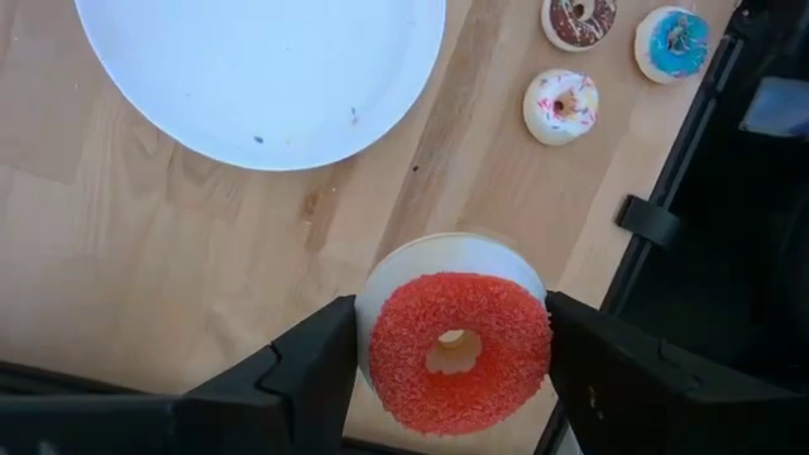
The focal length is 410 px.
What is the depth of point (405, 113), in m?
0.256
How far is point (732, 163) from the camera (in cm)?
33.3
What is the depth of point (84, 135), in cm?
23.4
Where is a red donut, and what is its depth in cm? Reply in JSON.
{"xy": [458, 350], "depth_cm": 10.0}
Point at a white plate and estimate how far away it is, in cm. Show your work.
Position in the image: (253, 76)
Endpoints: (118, 85), (424, 85)
Span in the image = 424 - 118 = 306 px
True span ~ 17.1 cm
Distance from the camera = focal length * true span / span in the image = 410 * 17.1 / 306 = 22.9 cm
